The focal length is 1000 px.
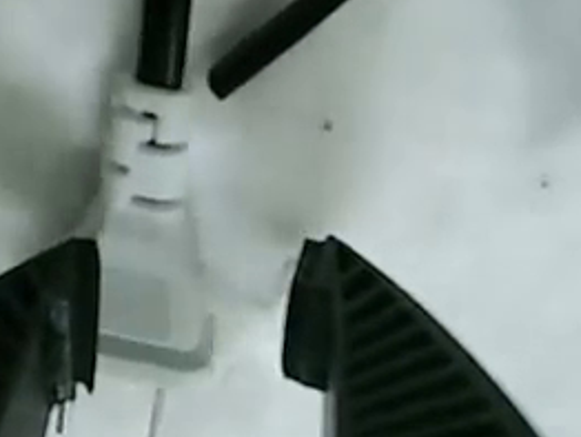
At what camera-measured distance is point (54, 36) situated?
10.6 cm

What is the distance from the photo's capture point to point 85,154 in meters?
0.116

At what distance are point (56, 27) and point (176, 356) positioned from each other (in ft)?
0.152

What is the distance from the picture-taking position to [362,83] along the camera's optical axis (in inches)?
4.44

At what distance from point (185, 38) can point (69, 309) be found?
3.4 cm

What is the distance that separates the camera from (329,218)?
0.124 metres

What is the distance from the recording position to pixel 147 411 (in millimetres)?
142

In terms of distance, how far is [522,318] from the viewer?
135 millimetres

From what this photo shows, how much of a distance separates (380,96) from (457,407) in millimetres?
34

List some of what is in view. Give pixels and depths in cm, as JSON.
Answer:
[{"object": "white plug", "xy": [145, 316], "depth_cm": 12.6}]

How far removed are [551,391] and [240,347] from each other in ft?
0.136

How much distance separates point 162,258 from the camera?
0.122 metres

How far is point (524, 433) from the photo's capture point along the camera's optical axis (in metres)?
0.100

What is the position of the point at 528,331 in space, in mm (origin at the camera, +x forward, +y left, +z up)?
(136, -30, -14)

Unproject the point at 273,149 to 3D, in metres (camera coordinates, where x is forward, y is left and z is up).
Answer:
(0.117, 0.002, 0.008)
